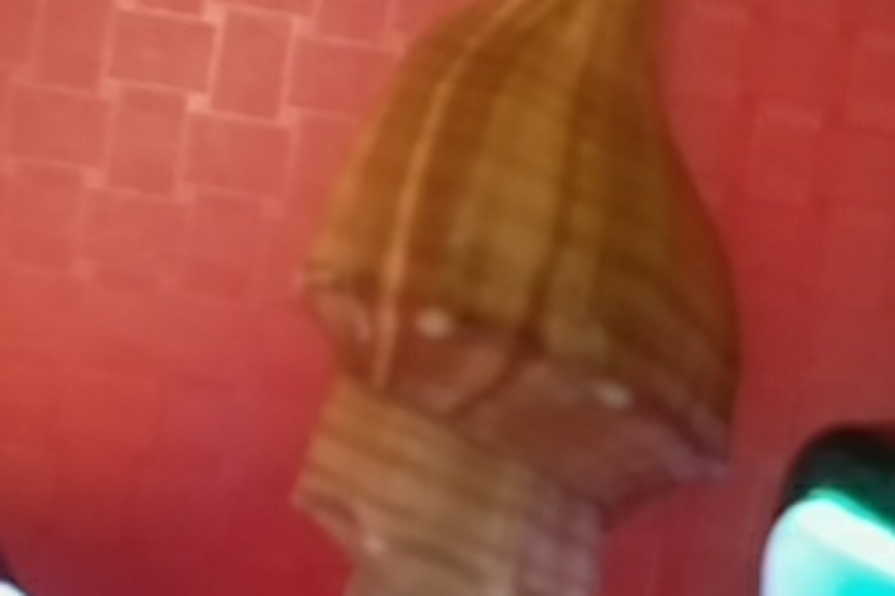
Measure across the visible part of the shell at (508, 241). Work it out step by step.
Real size ~ 2.8 cm
Edges: (319, 234), (723, 251)
Size in the image = sqrt((723 - 319)**2 + (251 - 234)**2) = 404 px
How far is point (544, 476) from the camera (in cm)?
6.2
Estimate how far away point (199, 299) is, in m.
0.087
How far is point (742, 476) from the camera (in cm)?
8.8
